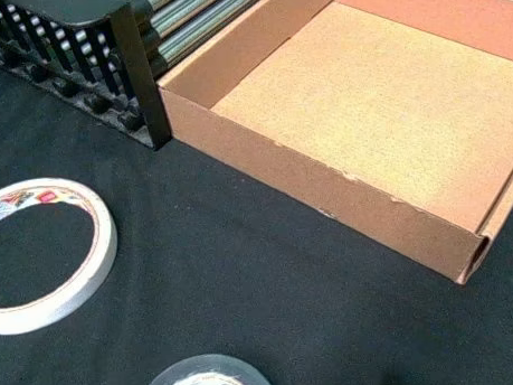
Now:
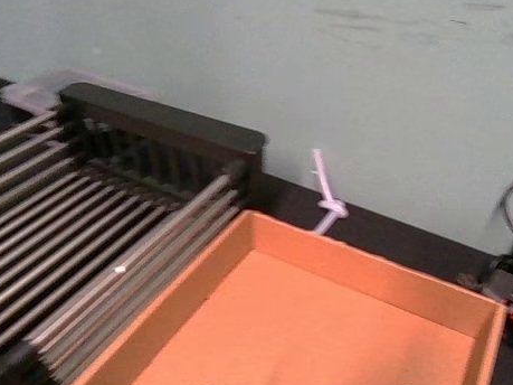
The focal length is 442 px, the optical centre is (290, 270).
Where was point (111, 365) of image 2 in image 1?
[208, 60]
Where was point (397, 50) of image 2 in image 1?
out of view
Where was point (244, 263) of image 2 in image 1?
[325, 12]
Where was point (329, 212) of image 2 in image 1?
out of view
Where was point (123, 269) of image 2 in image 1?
out of view
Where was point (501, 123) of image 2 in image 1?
out of view
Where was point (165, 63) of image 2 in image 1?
out of view
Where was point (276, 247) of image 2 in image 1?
out of view
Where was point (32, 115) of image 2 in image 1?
out of view
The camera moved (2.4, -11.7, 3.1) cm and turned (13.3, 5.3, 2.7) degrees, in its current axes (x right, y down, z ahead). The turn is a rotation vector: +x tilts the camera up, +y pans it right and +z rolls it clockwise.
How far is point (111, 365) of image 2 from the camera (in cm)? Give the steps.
Same point in image 1: (208, 60)
Lens distortion: small
Corrected for the turn = (208, 60) rotated by (-13.3, -5.3, -2.7) degrees = (166, 177)
Parallax in y = 177 − 365 = -188 px
Pixels from centre = 177 − 270 = -93 px
Depth = (focal length × move down − pixels from centre × move ahead) ÷ parallax = (442 × (-11.7) − (-93) × 3.1) ÷ (-188) = (-5171.4 − (-288.3)) ÷ (-188) = -4883.1 ÷ (-188) = 26.0 cm
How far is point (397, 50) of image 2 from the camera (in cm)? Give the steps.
Same point in image 1: out of view, so can't triangulate
Depth ≈ 32.9 cm
